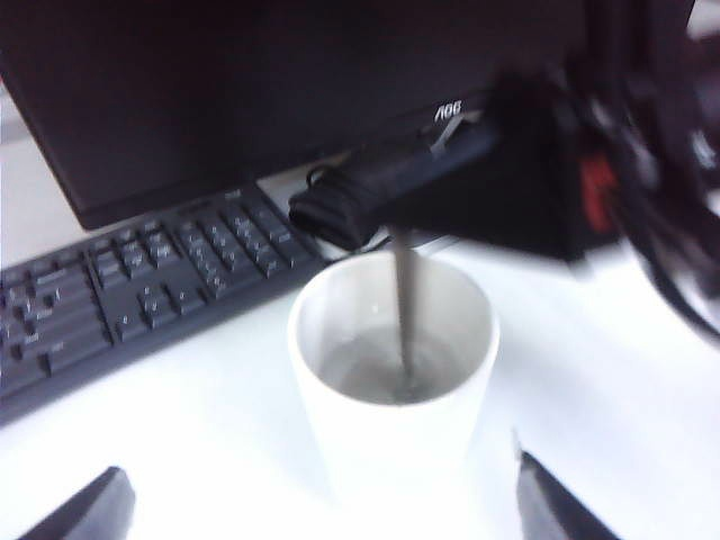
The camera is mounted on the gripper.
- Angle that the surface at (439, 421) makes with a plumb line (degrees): 1
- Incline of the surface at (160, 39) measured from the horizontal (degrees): 89
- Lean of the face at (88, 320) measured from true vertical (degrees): 86
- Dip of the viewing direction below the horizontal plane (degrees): 43
